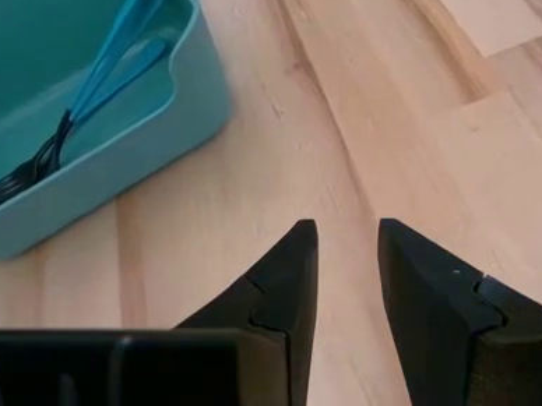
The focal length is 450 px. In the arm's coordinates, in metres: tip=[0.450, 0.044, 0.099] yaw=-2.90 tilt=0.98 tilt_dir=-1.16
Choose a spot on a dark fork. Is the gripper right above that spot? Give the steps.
Dark fork: pixel (0, 189)
Going straight down, the gripper lands at: (395, 336)
Offset right in the picture ≈ -0.235 m
Offset up in the picture ≈ 0.096 m
Picture right, in the arm's axes = (cos(yaw), sin(yaw)) = (cos(-2.90), sin(-2.90)) = (-0.971, -0.239)
Picture up, in the arm's axes = (-sin(yaw), cos(yaw)) = (0.239, -0.971)
Move = offset right · picture right + offset up · picture up = -0.235 · (-0.971, -0.239) + 0.096 · (0.239, -0.971) = (0.251, -0.037) m
New position = tip + move = (0.450, 0.044) + (0.251, -0.037) = (0.701, 0.007) m
Length of the move = √(0.251² + (-0.037)²) = 0.254 m
Lined up (within 0.02 m)? 0.254 ≥ 0.02, so no
